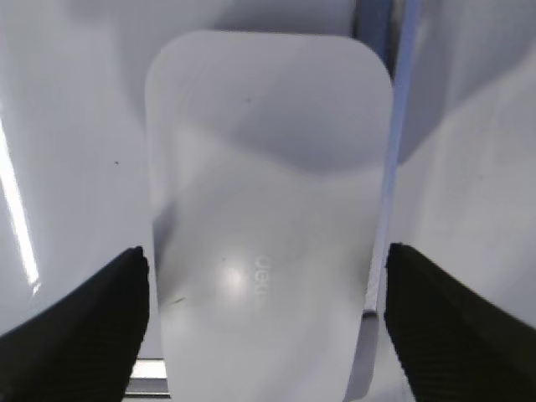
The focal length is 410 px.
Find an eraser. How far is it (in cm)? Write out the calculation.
Location: (268, 209)
Endpoints: (154, 216), (377, 216)
Size in pixels = 377 - 154 = 223 px
Actual size ~ 6.0 cm
Distance = focal length * actual size / size in pixels = 410 * 6.0 / 223 = 11.0 cm
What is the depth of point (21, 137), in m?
0.14
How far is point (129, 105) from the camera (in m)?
0.13
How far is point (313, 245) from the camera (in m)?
0.11
